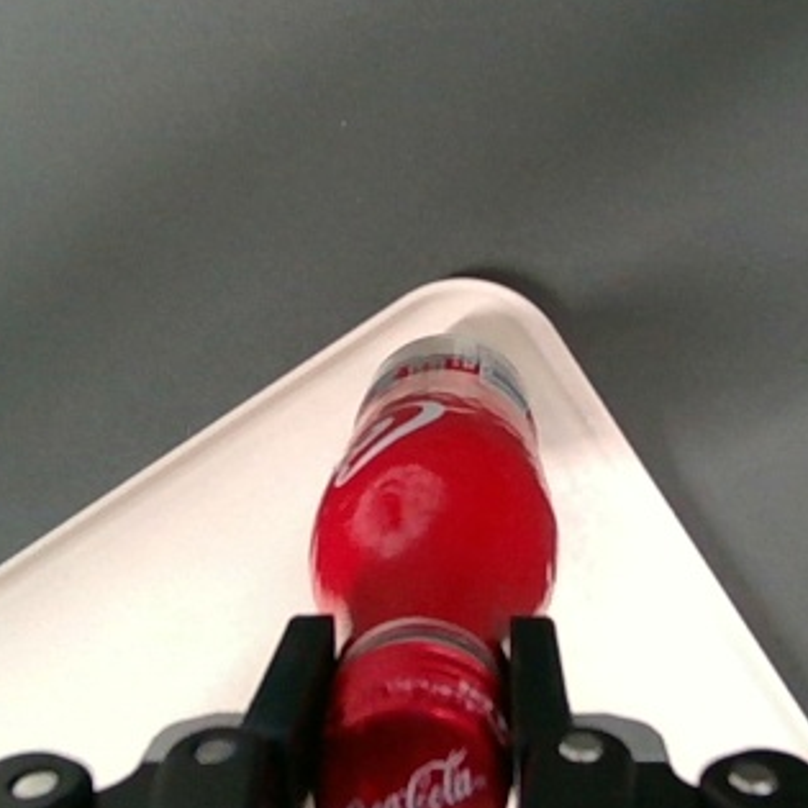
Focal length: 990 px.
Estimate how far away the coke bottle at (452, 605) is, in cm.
16.6
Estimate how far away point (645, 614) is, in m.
0.320
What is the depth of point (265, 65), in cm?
32.0
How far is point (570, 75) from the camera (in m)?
0.310
